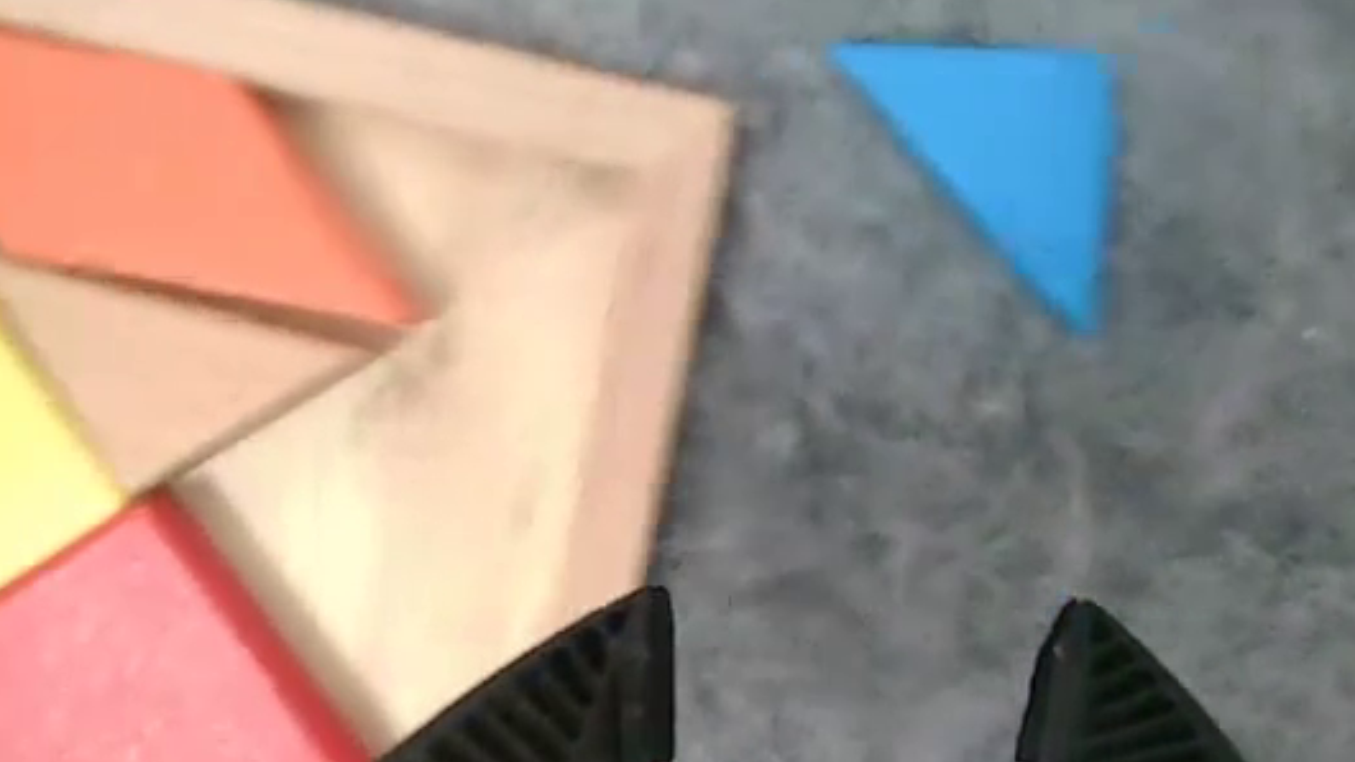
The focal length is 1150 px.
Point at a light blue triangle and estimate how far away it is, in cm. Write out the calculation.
Pixel: (1008, 147)
Edges: (952, 197), (1108, 57)
Size in pixels = √((1108 - 952)² + (197 - 57)²) = 210 px
Real size ≈ 2.5 cm
Depth = focal length · real size / size in pixels = 1150 · 2.5 / 210 = 13.7 cm
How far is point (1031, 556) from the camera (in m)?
0.156
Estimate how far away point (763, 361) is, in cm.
15.1
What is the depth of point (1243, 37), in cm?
14.9
